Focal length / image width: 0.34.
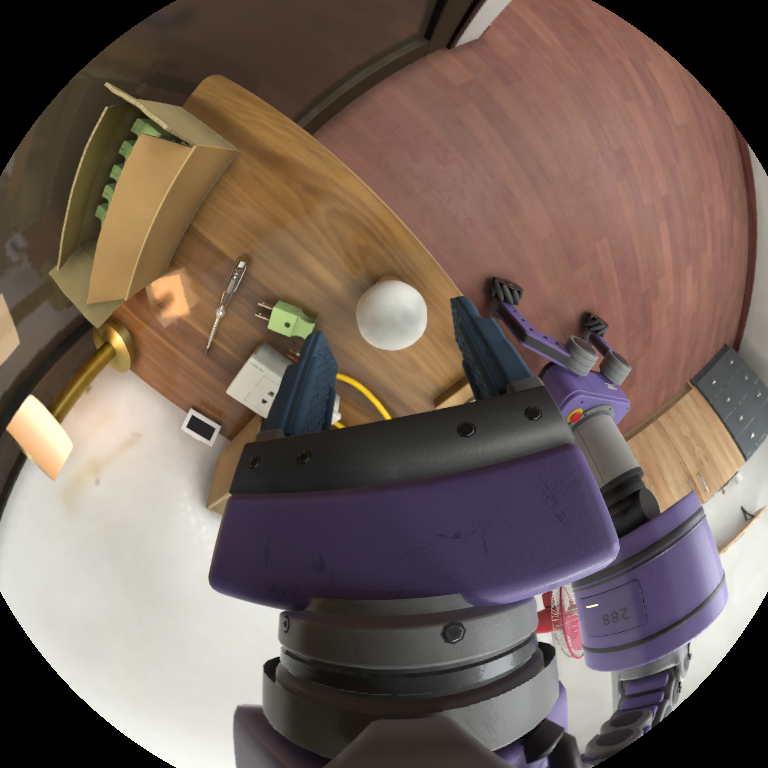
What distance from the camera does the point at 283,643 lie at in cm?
3.1

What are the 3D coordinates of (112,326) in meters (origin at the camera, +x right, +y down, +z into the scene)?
(-0.355, -0.075, 0.206)

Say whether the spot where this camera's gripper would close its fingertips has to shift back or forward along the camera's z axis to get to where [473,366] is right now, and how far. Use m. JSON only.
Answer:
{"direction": "back", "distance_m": 0.039}

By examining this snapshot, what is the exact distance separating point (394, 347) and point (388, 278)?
0.233 ft

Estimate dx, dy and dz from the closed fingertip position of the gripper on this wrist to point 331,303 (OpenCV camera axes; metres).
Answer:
(-0.052, -0.046, 0.083)

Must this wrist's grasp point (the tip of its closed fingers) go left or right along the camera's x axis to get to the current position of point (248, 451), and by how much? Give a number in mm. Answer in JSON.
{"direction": "left", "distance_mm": 47}

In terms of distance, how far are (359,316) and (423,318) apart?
0.042 metres

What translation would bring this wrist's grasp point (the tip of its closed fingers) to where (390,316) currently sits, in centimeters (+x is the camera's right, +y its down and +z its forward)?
(0.0, -1.2, 0.6)

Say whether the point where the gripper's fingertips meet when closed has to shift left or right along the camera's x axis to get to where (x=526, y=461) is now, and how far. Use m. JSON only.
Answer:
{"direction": "right", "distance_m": 0.027}

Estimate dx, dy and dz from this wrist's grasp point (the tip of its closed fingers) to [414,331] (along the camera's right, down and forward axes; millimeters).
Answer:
(16, -4, 15)

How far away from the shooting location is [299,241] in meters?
0.193

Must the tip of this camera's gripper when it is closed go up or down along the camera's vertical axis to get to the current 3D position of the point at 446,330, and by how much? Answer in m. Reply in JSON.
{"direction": "up", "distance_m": 0.024}

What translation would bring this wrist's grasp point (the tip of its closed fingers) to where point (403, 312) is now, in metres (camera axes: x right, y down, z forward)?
(0.008, -0.015, 0.006)

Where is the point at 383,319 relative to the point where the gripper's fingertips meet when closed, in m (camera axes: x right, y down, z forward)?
(-0.004, -0.010, 0.008)

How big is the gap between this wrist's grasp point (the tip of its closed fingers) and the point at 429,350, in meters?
0.128

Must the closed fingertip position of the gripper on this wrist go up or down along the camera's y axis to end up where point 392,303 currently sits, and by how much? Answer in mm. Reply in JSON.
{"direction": "up", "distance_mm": 20}

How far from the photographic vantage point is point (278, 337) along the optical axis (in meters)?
0.256

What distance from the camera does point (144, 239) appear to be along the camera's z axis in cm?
11.6

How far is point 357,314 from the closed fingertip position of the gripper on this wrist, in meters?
0.035

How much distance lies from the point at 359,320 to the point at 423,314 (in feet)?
0.139
